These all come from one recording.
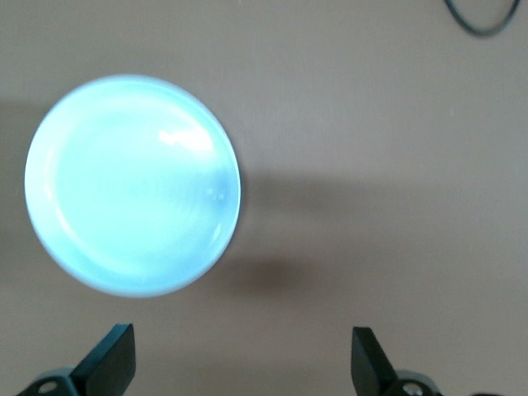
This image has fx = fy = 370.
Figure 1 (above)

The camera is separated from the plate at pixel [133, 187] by 13.2in.
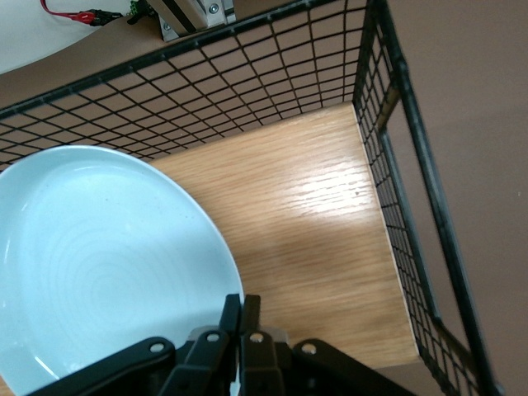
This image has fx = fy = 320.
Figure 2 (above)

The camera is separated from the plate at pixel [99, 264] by 8.0in.
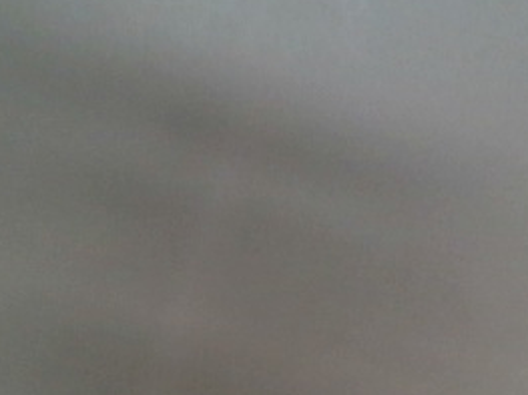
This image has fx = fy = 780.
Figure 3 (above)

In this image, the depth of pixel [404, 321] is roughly 23.2in.
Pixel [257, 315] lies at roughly 23.1in from the camera.
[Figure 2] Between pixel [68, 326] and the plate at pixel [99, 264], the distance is 2.8in.
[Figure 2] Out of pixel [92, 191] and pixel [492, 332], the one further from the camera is pixel [492, 332].
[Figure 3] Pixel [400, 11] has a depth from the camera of 21.0in.
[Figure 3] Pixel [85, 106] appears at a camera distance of 21.6in.
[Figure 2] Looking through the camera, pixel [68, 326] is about 9.2in away.
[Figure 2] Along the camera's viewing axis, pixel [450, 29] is 12.9in out.
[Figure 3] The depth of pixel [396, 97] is 21.5in.
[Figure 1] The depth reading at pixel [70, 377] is 4.5in.
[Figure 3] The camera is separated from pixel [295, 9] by 21.0in.
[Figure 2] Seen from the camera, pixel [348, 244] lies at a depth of 9.2in.
